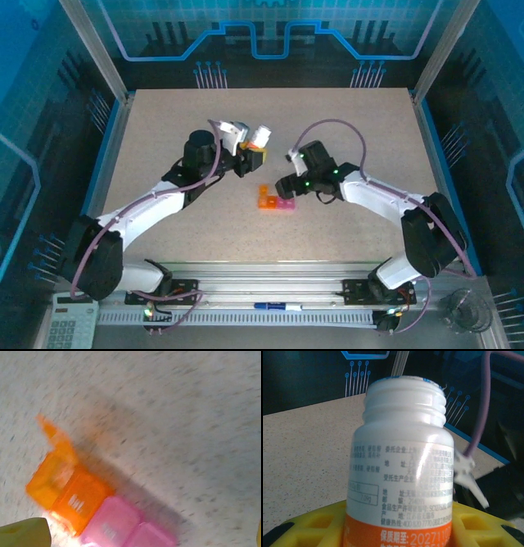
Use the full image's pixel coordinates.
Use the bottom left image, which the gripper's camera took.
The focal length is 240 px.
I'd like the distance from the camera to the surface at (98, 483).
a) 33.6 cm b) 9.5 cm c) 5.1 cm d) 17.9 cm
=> d)
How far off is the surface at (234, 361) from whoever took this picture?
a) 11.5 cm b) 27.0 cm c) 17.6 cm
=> c)
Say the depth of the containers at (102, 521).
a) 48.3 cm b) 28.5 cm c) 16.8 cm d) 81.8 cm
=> c)
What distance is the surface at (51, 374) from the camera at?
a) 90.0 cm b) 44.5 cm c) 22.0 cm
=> c)
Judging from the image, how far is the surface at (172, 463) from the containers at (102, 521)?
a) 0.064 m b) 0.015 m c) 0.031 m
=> a)
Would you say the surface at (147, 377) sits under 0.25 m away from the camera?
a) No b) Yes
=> b)
